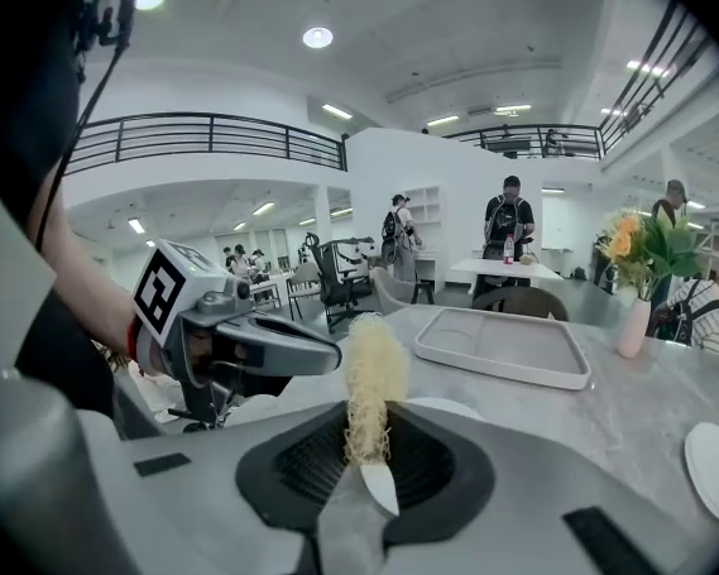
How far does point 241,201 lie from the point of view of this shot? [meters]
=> about 3.426 meters
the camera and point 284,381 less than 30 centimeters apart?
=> yes
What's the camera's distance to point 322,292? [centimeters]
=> about 203.0 centimeters
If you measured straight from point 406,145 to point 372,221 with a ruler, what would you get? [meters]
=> about 1.720 meters
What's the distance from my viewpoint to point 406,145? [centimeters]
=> about 326.6 centimeters
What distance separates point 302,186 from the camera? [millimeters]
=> about 3566 millimeters
